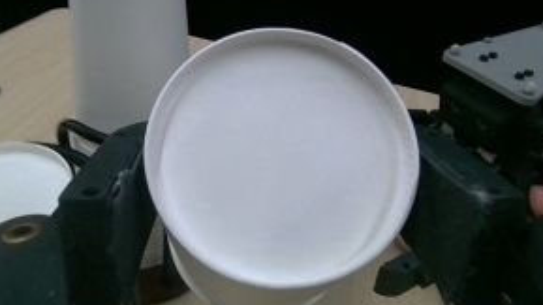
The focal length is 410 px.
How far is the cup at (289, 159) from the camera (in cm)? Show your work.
Real size ≈ 5.4 cm
Edges: (164, 223), (402, 103)
Apparent size = √((402 - 164)² + (223 - 103)²) = 267 px
Distance = focal length · real size / apparent size = 410 · 5.4 / 267 = 8.3 cm
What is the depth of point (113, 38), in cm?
18.5
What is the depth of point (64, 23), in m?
0.61
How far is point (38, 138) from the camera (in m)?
0.39
